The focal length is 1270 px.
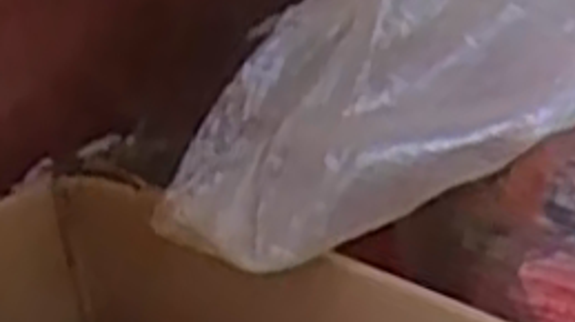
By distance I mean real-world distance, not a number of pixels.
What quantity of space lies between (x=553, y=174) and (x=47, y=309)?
49.9cm

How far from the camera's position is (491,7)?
959 mm

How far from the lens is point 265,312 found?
43.85 inches

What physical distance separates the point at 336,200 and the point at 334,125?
8.1cm

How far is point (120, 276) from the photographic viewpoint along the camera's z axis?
47.44 inches

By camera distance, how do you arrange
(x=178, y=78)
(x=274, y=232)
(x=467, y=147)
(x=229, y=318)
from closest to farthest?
(x=467, y=147) → (x=274, y=232) → (x=229, y=318) → (x=178, y=78)

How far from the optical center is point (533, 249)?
1.023m

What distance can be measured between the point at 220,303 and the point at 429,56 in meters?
0.317

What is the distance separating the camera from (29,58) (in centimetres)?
129.3

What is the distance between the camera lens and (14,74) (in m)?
1.283

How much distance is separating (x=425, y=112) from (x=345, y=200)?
0.093 m

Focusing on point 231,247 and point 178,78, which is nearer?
point 231,247

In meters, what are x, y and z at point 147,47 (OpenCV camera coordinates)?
(-0.155, -0.126, 1.432)

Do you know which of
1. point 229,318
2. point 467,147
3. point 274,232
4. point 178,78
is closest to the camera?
point 467,147

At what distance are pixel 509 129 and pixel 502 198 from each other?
7.07 inches

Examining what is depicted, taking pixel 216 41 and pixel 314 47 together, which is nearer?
pixel 314 47

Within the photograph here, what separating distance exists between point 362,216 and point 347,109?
9.2cm

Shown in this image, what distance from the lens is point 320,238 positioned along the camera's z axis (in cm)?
95.6

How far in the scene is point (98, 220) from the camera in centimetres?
118.1

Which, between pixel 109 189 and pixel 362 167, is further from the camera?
pixel 109 189

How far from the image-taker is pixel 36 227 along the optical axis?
1.194 m

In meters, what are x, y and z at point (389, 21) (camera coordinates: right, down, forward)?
(0.079, -0.109, 0.986)

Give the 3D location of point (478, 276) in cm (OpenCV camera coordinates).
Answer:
(15.5, 9.4, 103.0)
